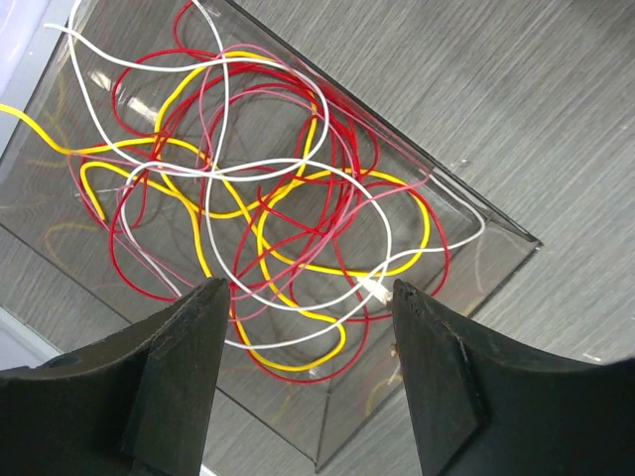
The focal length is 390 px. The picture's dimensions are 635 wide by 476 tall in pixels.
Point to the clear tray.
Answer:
(446, 183)

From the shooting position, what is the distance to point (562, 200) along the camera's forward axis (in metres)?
0.218

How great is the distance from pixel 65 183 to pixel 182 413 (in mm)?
222

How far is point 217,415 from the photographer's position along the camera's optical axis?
11.09 inches

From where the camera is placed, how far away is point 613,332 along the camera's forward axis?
0.231 metres

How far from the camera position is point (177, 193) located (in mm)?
240

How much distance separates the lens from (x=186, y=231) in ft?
0.828

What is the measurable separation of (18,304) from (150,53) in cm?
20.7

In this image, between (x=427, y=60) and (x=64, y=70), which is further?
(x=64, y=70)

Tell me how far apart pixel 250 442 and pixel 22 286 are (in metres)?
0.201

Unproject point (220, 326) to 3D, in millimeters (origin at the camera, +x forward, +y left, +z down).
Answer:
(135, 34, 30)

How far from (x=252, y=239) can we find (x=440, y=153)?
0.123 metres

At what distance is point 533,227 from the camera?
0.734ft

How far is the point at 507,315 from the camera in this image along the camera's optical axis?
9.33 inches

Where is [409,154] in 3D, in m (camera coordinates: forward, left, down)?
(0.223, -0.052, -0.049)

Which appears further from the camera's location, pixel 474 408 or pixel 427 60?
pixel 427 60

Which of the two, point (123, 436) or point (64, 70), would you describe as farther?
point (64, 70)

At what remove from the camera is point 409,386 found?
0.404ft
